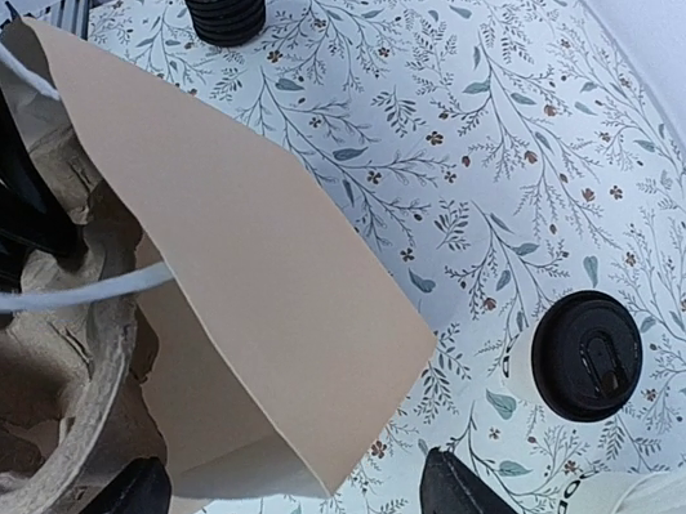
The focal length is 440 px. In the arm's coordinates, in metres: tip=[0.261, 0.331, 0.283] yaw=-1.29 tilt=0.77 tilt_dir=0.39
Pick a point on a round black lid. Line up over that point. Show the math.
Round black lid: pixel (586, 340)
Spot straight below the gripper: (328, 419)
Gap right in the image: about 0.173 m
Gap up in the image: about 0.037 m
Image right, in the arm's axes = (cos(yaw), sin(yaw)) = (cos(-1.29), sin(-1.29)) = (0.277, -0.961)
Image up, in the arm's axes = (-sin(yaw), cos(yaw)) = (0.961, 0.277)
Move = gap right * image right + gap up * image up = 0.173 * (0.277, -0.961) + 0.037 * (0.961, 0.277) = (0.083, -0.156) m
Goal = tip + move = (0.261, 0.331) + (0.083, -0.156) = (0.344, 0.175) m
Length of the move = sqrt(0.083^2 + (-0.156)^2) = 0.177 m
Lined up before the move (within 0.02 m)? 0.177 >= 0.02, so no
